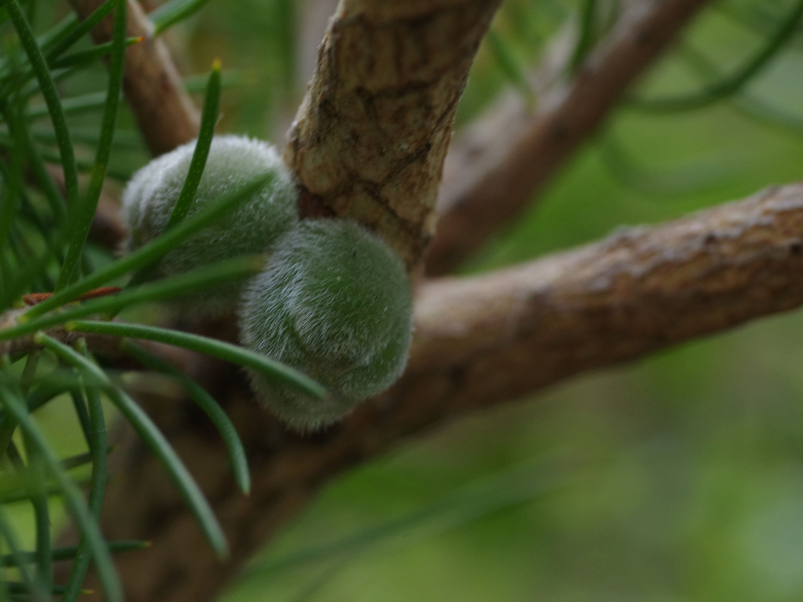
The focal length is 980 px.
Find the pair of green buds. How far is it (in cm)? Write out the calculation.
Pixel: (299, 284)
Opposite edges: (165, 155), (388, 384)
Size in the image = √((388 - 165)² + (384 - 155)²) = 320 px
Physical size ≈ 2.3 cm
Depth = focal length · physical size / size in the image = 980 · 2.3 / 320 = 7.0 cm
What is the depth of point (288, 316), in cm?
6.8
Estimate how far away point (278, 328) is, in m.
0.07
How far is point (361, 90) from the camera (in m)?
0.06
